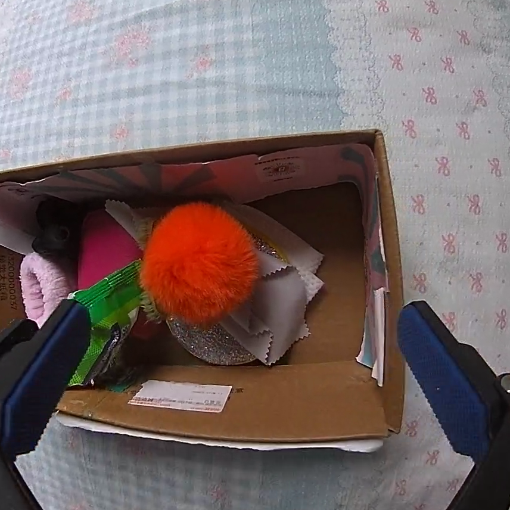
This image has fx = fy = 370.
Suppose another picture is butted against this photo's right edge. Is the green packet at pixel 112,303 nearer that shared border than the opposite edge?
No.
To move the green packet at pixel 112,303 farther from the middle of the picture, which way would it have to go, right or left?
Left.
